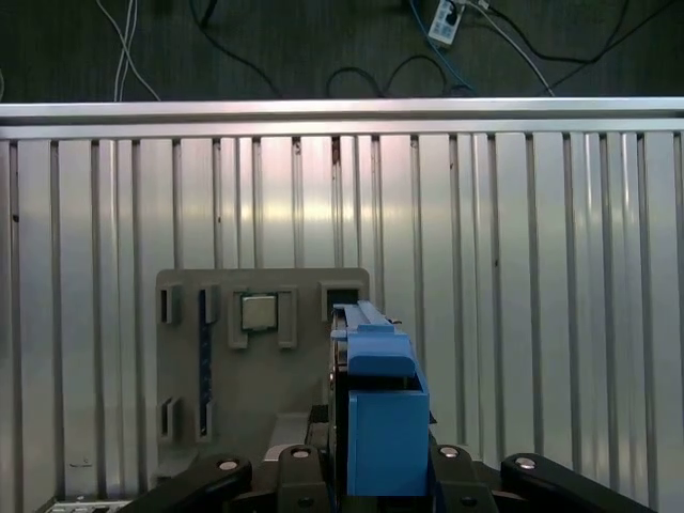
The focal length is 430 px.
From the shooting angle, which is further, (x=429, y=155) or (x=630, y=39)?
(x=630, y=39)

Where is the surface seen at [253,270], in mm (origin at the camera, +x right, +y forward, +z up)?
(-84, 416, -9)

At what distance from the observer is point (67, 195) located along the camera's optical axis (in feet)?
1.37

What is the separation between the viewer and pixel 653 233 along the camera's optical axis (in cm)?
43.9

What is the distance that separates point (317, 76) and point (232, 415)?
110.6 centimetres

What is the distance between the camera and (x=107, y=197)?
41.9 cm

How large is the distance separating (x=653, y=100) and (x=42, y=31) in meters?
1.55

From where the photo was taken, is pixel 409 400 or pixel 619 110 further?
pixel 619 110

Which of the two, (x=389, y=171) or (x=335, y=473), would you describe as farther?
(x=389, y=171)

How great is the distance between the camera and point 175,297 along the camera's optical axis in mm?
404

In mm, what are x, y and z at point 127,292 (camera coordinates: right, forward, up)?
(-210, 418, -31)

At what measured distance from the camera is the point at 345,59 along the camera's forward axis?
49.98 inches

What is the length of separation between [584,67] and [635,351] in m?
1.21

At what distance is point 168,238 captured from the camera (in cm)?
42.1

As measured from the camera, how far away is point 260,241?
427mm

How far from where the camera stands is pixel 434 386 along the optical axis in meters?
0.43

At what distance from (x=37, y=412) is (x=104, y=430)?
66 millimetres

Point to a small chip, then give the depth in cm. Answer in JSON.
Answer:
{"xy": [258, 311], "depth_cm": 40.6}
